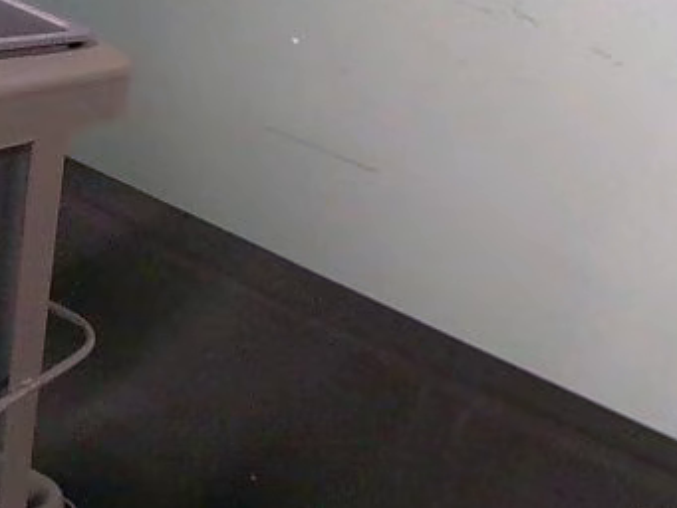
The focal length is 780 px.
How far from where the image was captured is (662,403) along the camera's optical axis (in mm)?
714

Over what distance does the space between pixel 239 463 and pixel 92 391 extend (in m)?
0.067

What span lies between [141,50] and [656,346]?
57.7 cm

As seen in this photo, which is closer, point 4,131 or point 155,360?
point 4,131

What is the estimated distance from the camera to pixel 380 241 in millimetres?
773

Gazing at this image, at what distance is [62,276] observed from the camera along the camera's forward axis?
1.264 feet

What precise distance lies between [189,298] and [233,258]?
4.9cm

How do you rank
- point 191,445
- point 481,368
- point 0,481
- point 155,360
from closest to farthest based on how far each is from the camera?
point 0,481
point 191,445
point 155,360
point 481,368

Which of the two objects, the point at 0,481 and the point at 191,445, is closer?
the point at 0,481

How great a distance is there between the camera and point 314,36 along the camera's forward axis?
72.3 centimetres

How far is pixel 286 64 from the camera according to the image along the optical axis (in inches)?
29.31

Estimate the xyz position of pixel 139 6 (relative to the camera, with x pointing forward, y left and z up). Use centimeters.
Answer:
(78.7, 19.3, 24.3)

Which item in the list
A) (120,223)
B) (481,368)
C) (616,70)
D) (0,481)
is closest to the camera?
(0,481)

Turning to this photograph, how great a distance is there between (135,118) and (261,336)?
0.514 meters

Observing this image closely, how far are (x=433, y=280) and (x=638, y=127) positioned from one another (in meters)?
0.244

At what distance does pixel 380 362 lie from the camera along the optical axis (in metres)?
0.389

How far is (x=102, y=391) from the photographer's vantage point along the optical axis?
326mm

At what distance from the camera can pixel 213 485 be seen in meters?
0.298

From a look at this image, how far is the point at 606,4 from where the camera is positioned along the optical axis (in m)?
0.610

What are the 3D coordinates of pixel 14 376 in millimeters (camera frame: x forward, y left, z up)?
(197, 78, -30)

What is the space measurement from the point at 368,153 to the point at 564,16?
22.0cm

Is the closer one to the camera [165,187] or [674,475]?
[674,475]

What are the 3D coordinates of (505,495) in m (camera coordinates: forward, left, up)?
(0.329, -0.071, -0.103)
